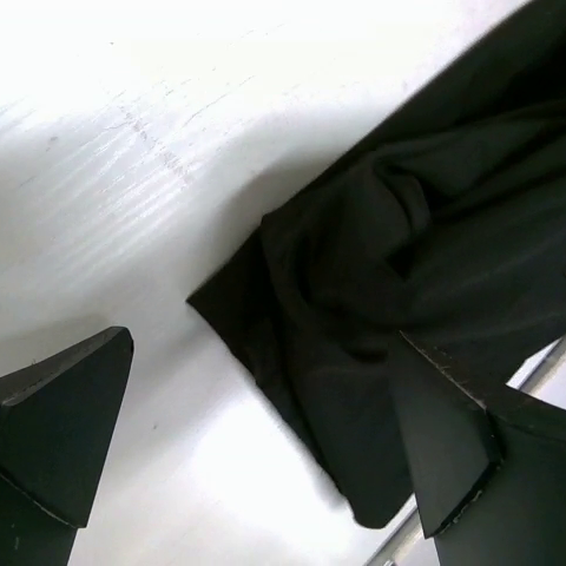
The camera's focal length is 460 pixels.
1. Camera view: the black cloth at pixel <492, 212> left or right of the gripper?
Right.
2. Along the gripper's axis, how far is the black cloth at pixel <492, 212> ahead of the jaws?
3.7 inches.
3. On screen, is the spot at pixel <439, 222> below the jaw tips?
No.
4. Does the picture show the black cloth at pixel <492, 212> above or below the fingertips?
Above.
